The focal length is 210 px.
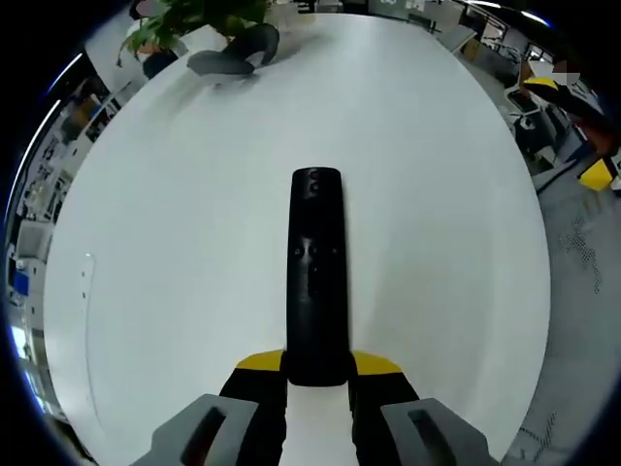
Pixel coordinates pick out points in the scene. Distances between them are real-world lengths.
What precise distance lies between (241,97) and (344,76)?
15.1cm

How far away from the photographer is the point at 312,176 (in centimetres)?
13.1

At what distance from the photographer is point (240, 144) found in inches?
7.03

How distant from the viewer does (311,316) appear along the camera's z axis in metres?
0.109

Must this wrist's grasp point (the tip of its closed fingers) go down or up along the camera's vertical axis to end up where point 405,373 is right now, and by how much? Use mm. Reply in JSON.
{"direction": "down", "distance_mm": 36}

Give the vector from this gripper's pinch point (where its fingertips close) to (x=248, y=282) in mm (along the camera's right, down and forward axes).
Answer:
(-49, -27, 14)

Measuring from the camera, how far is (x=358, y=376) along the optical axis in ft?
0.256

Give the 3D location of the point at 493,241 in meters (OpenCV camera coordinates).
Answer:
(0.159, -0.008, 0.141)

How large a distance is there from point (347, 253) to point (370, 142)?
11.3 cm

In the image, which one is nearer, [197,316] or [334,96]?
[197,316]

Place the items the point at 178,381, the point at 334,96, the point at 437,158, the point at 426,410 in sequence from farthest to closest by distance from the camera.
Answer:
the point at 334,96
the point at 437,158
the point at 178,381
the point at 426,410

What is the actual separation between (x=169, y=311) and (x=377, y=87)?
347 mm

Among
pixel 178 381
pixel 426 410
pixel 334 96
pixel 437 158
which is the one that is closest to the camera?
pixel 426 410

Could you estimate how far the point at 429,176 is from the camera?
0.525ft

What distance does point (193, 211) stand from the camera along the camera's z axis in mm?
158

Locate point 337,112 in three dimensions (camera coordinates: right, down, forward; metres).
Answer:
(0.017, -0.151, 0.188)

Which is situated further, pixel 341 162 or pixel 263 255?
pixel 341 162

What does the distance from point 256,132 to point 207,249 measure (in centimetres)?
13.0

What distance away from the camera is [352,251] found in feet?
0.468

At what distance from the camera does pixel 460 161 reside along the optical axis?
16.6 cm

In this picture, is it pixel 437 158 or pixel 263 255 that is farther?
pixel 437 158

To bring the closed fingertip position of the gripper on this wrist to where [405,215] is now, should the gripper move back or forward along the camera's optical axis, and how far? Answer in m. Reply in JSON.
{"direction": "forward", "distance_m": 0.025}

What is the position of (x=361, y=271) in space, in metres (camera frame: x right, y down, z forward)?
(0.027, 0.015, 0.139)

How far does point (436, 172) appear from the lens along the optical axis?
16.2 cm

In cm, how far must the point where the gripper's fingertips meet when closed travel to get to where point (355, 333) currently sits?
2.5

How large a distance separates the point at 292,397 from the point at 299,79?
361 mm

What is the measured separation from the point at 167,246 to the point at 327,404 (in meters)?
0.186
